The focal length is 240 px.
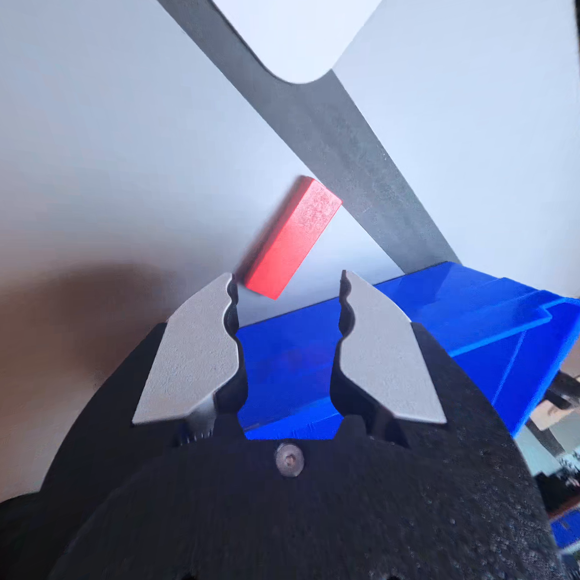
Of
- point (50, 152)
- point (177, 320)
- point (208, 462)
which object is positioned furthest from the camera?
point (50, 152)

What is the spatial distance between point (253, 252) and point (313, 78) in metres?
0.114

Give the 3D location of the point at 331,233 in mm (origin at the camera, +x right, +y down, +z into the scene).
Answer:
(34, -46, 198)

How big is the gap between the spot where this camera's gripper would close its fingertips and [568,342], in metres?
0.209

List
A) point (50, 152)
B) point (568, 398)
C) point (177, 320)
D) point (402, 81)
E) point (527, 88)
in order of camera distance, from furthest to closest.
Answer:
point (568, 398)
point (527, 88)
point (402, 81)
point (50, 152)
point (177, 320)

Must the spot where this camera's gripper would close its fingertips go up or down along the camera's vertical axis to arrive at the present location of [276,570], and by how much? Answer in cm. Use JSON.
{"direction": "down", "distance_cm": 5.1}

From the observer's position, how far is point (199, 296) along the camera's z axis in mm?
106

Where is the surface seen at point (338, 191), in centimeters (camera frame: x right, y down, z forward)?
(3.6, -7.4, 18.3)

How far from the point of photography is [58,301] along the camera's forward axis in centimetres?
17.0

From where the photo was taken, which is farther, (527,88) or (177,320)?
(527,88)

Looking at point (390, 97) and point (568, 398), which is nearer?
point (390, 97)

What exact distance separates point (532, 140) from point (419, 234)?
0.115 meters

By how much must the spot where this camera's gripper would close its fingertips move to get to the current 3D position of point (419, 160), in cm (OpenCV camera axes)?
(10.0, -9.1, 4.3)

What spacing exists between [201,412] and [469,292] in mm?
210

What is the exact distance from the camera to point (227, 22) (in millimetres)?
126

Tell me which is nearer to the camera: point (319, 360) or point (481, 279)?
point (319, 360)

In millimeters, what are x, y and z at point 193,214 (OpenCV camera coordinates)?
(-65, -51, 165)

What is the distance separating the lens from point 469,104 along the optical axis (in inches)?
6.97

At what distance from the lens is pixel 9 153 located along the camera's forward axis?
0.128 meters

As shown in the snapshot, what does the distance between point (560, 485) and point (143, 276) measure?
119.89 inches

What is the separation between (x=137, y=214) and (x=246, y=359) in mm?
121

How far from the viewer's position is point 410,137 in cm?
17.8

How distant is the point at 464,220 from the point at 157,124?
25.5 centimetres

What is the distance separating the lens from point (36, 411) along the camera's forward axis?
0.682ft

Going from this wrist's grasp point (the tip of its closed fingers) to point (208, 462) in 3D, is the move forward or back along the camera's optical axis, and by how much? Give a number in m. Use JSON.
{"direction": "back", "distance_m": 0.095}

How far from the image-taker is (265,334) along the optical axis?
0.657 feet

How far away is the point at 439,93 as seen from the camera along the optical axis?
0.552 feet
